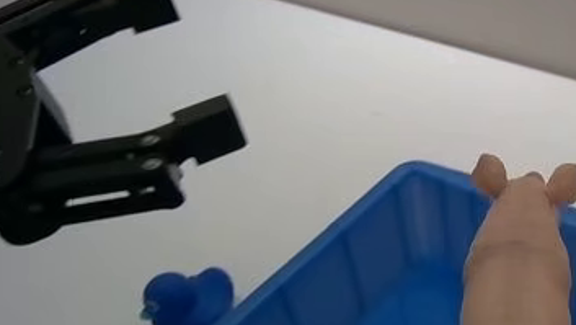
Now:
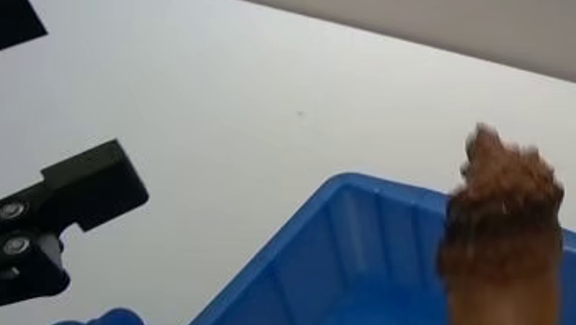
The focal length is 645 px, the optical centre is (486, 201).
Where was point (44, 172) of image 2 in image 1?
[175, 114]
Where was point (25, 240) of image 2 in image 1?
[157, 161]
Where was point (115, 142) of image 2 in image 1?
[224, 96]
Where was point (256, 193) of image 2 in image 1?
[336, 182]
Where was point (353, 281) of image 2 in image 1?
[414, 261]
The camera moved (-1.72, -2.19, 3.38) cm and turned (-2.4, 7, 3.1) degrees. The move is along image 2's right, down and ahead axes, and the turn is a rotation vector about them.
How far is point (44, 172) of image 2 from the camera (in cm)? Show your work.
In image 1: (175, 114)
Lens distortion: small
Without the rotation = (175, 114) rotated by (2.4, -7, -3.1) degrees = (63, 100)
Disparity in y = 100 - 172 = -72 px
Pixels from centre = 100 - 201 = -101 px
Depth = (focal length · move down - pixels from centre · move ahead) / disparity = (645 · (-2.19) - (-101) · 3.38) / (-72) = (-1412.55 - (-341.38)) / (-72) = -1071.17 / (-72) = 14.9 cm
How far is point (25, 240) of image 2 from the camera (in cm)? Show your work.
In image 1: (157, 161)
Lens distortion: too large to triangulate
Estimated depth ≈ 14.2 cm
